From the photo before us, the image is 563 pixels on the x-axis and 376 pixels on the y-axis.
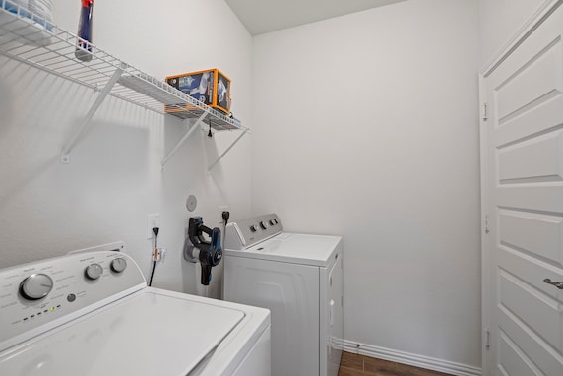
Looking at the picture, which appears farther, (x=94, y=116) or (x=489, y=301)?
(x=489, y=301)

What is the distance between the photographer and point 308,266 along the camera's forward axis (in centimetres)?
148

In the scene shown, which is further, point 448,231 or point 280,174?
point 280,174

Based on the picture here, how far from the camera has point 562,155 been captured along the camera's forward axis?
3.79 ft

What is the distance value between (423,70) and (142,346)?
8.13 feet

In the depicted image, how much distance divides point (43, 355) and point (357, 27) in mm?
2762

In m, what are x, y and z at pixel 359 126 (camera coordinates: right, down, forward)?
(0.67, -0.53, 2.21)

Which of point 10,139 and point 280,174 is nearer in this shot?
point 10,139

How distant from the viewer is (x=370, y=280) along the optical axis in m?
2.15

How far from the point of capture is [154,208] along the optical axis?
1329 millimetres

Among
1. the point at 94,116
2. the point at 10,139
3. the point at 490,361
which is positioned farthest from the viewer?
the point at 490,361

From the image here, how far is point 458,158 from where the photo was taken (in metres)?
1.98

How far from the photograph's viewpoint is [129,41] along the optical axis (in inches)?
47.1

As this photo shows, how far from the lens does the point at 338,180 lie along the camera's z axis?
2250 millimetres

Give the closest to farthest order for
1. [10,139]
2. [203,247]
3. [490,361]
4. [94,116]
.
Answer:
[10,139], [94,116], [203,247], [490,361]

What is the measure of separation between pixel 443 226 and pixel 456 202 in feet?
0.68

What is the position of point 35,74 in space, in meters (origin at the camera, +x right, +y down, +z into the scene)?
(-0.84, -0.39, 0.82)

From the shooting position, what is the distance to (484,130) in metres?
1.85

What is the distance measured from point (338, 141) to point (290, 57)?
957mm

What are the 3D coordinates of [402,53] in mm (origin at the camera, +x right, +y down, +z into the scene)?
(991, -1114, 2125)

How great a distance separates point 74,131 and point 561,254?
82.8 inches

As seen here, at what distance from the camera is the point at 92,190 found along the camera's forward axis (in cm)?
101

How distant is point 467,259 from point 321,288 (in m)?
1.25
